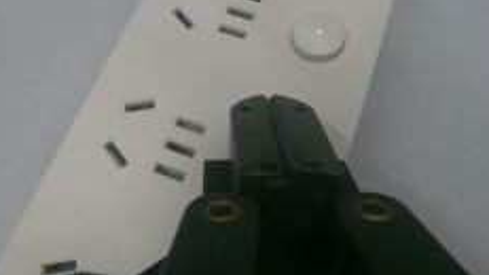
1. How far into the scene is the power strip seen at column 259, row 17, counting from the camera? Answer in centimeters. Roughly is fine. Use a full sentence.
Relative to the camera, the power strip seen at column 259, row 17 sits at a depth of 13 cm.
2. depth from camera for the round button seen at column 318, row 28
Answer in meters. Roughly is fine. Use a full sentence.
The round button seen at column 318, row 28 has a depth from the camera of 0.12 m.
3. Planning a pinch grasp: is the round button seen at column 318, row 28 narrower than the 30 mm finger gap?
yes
